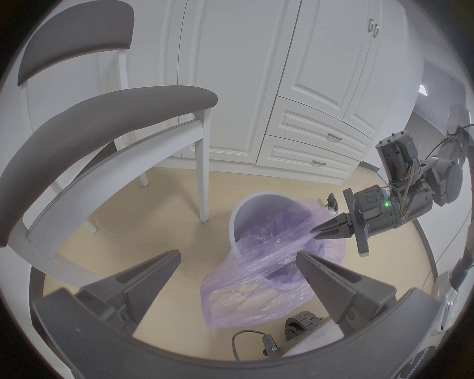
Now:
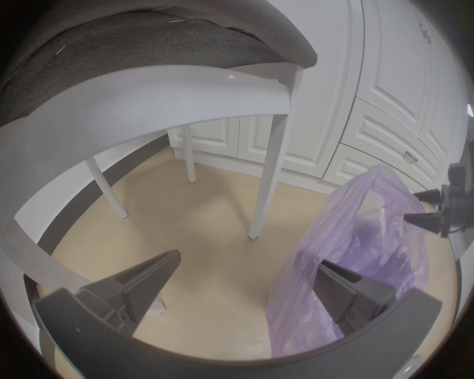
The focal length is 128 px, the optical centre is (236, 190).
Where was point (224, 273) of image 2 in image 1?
[188, 252]
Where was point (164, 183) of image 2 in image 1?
[121, 192]
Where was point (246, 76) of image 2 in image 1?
[168, 134]
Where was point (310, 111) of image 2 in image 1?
[237, 112]
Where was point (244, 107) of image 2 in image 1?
[170, 151]
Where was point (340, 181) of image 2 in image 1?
[271, 164]
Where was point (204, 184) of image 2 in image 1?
[157, 185]
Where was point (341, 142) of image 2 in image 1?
[267, 134]
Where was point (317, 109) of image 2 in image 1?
[243, 109]
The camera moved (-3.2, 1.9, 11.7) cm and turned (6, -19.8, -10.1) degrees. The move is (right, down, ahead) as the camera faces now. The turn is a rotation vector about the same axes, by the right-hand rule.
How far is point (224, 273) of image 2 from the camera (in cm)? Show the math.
In image 1: (188, 252)
Lens distortion: too large to triangulate
Depth by eye: about 30.2 cm
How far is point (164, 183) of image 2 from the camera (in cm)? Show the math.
In image 1: (121, 192)
Lens distortion: too large to triangulate
Depth by eye: about 55.9 cm
